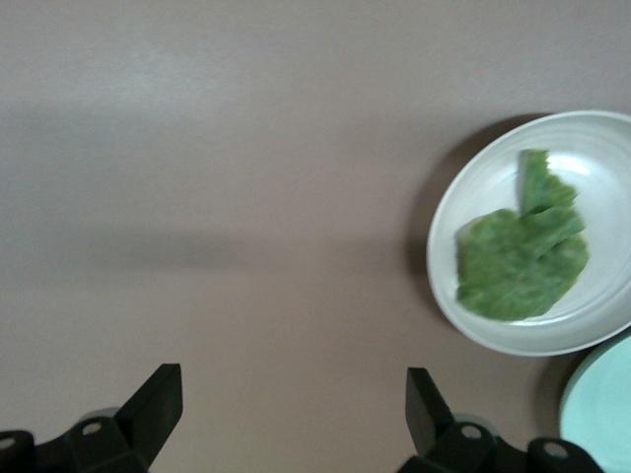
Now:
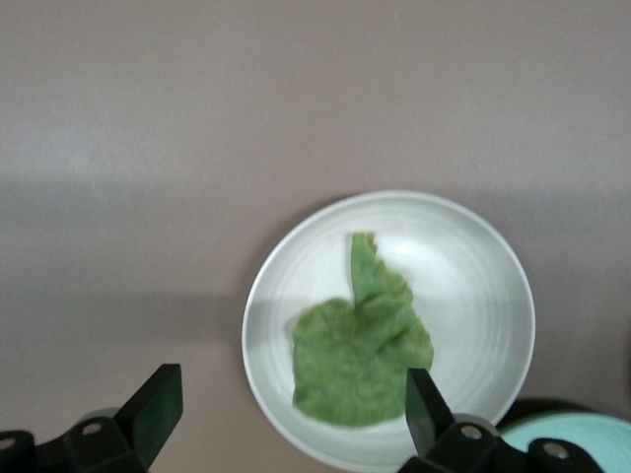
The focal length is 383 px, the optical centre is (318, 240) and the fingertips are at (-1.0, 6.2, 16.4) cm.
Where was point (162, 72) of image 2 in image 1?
out of view
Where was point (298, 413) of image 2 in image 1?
[459, 307]
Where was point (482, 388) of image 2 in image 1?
[622, 292]
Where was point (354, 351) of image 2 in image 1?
[521, 255]
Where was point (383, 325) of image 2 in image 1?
[552, 233]
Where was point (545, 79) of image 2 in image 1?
out of view
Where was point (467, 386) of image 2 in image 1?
[611, 288]
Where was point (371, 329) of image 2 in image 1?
[541, 236]
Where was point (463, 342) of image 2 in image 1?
[613, 250]
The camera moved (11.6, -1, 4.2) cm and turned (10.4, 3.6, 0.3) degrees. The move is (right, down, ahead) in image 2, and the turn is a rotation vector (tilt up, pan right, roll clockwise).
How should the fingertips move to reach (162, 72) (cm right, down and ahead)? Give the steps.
In image 1: out of view, so can't triangulate
Depth ≈ 25.0 cm
Right of the camera ≈ -10.3 cm
Down from the camera ≈ -11.1 cm
From the fingertips = (right, down, depth) - fingertips = (-10.3, -11.1, 25.0) - (-1.0, 6.2, 16.4) = (-9.3, -17.3, 8.6) cm
Between the fingers? no
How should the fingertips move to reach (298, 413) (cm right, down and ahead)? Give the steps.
In image 1: (459, 307)
Lens distortion: small
Corrected for the turn = (459, 307) rotated by (-10.4, -3.6, -0.3) degrees = (439, 379)
Disparity in x = 439 - 298 = 141 px
Pixels from centre = 439 - 318 = 121 px
Depth = (focal length * move right - pixels from centre * move ahead) / disparity = (383 * 11.6 - 121 * 4.2) / 141 = (4442.8 - 508.2) / 141 = 3934.6 / 141 = 27.9 cm
Right of the camera = (x - centre x) * depth / focal length = (298 - 318) * 27.9 / 383 = -1.5 cm
Down from the camera = (y - centre y) * depth / focal length = (413 - 240) * 27.9 / 383 = 12.6 cm
From the fingertips = (right, down, depth) - fingertips = (-1.5, 12.6, 27.9) - (-1.0, 6.2, 16.4) = (-0.5, 6.4, 11.5) cm
Between the fingers? no
